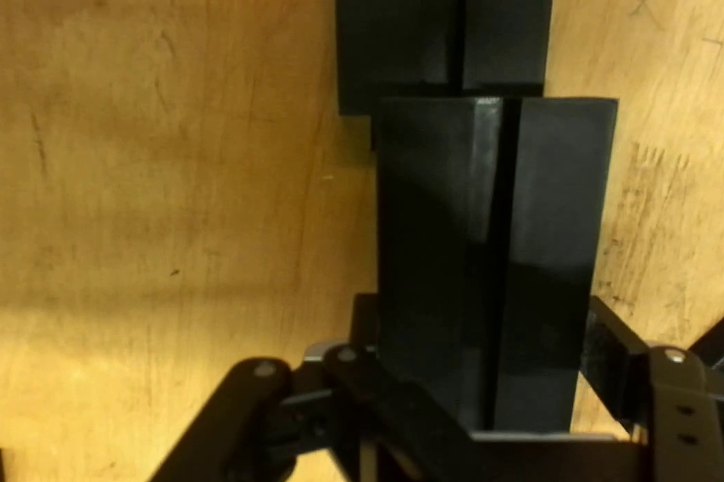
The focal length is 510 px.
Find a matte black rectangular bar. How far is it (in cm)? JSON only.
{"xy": [567, 125], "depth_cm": 12.7}
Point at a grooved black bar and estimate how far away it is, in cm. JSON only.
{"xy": [506, 23], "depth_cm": 13.1}
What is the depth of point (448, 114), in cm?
12.4
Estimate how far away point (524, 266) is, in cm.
13.9
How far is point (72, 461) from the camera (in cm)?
20.7
